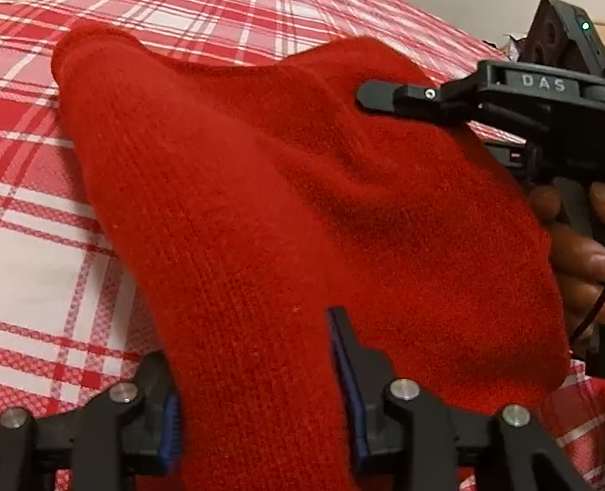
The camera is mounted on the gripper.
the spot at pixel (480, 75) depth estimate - 131 mm.
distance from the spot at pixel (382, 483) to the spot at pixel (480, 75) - 145 mm.
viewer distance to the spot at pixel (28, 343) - 102 mm.
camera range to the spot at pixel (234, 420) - 77 mm.
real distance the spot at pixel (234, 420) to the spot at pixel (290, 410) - 12 mm.
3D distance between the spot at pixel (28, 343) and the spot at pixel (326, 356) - 99 mm.
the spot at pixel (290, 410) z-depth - 78 mm.
